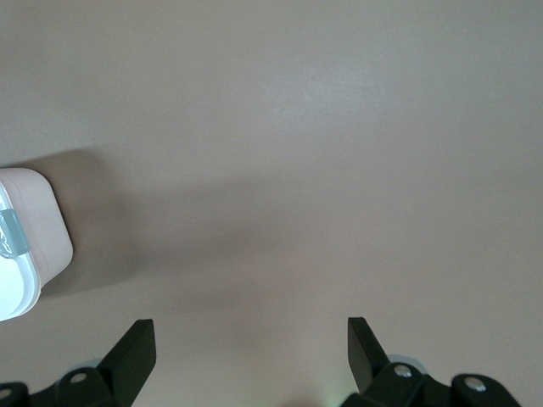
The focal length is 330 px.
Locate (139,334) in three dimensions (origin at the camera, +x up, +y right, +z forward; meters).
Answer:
(-0.056, -0.058, 0.142)

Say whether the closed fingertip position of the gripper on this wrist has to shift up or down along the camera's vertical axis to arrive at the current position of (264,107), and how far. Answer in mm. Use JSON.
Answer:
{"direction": "up", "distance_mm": 223}

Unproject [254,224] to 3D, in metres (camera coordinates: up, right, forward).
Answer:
(-0.035, -0.034, 0.595)

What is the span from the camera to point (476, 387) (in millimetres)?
93

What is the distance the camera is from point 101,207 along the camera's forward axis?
590 mm

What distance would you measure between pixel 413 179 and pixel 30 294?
633 mm

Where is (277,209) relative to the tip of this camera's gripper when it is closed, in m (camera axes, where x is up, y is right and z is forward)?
(0.052, 0.017, 0.424)

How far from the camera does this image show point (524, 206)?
581 millimetres

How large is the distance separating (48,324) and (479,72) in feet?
2.994

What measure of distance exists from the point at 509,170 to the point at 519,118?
8.9 centimetres

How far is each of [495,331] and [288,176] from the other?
51.0 centimetres

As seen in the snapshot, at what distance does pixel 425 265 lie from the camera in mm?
609

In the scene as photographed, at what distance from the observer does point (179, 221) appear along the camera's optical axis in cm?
59.5

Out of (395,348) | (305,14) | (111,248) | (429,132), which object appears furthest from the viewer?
(395,348)

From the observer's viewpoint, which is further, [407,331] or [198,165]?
[407,331]

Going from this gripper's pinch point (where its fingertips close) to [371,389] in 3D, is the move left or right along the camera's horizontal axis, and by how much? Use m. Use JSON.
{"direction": "right", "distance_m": 0.040}

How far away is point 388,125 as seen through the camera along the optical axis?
0.553 m

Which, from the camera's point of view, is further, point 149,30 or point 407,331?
point 407,331

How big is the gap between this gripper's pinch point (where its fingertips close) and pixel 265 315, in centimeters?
49.6

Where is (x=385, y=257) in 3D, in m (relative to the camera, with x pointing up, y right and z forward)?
(-0.097, 0.207, 0.606)

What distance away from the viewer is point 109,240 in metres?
0.604

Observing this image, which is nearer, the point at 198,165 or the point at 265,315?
the point at 198,165

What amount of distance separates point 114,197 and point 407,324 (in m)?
0.600

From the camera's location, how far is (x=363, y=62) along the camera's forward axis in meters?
0.531

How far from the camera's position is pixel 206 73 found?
538 mm

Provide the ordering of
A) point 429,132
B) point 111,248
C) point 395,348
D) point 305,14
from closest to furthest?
point 305,14
point 429,132
point 111,248
point 395,348

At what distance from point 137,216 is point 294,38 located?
1.343 ft
